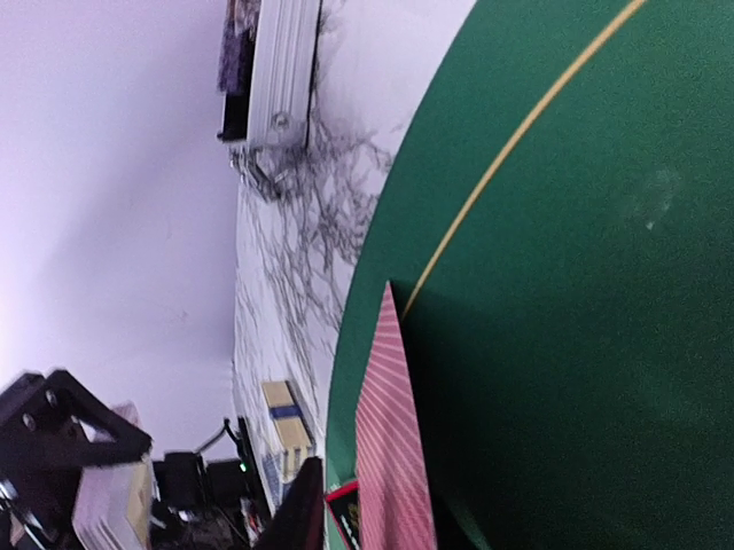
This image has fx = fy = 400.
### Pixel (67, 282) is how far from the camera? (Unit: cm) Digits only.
48.7

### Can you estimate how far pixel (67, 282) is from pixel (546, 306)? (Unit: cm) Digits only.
63.4

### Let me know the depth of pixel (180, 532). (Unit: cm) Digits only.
16.7

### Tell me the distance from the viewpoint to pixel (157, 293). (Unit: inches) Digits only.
21.9

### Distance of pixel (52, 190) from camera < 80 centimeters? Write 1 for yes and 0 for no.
1

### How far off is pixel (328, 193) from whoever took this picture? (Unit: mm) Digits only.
180

